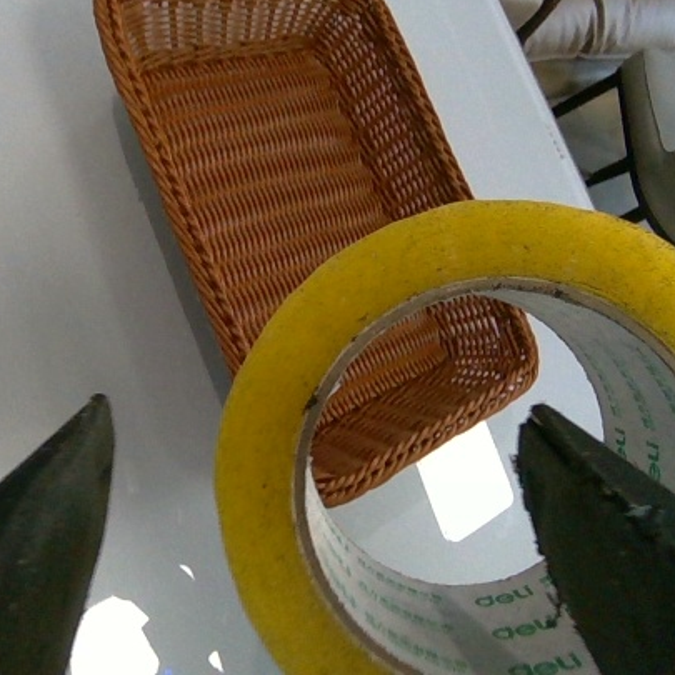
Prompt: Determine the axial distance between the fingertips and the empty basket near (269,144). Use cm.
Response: 38.5 cm forward.

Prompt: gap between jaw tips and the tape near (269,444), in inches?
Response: Something like 0.6 in.

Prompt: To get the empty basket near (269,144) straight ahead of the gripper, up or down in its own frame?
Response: You'd move down.

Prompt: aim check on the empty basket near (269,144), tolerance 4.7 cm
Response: No.

